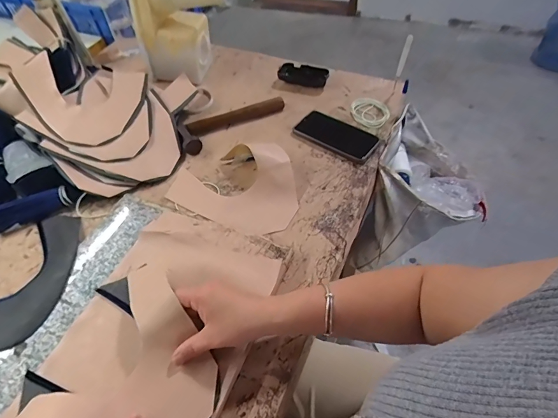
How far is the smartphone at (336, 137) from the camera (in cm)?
68.9
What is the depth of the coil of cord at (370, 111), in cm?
72.8
